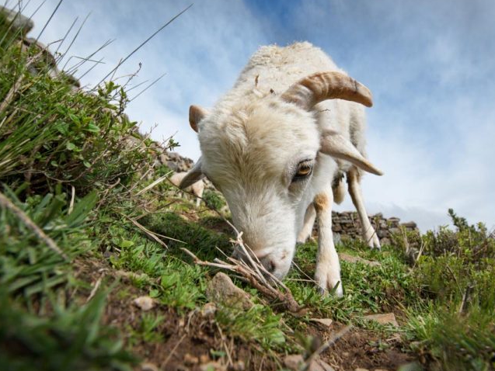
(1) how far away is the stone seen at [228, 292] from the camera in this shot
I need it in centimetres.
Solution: It's roughly 48.5 centimeters from the lens.
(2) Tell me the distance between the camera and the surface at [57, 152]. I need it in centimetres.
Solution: The depth is 58.5 centimeters.
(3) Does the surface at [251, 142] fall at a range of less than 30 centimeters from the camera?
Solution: Nope
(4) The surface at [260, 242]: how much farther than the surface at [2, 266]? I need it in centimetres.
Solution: Close to 32.2 centimeters.
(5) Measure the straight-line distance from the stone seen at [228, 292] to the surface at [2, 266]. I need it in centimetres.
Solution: Best guess: 27.4 centimeters.
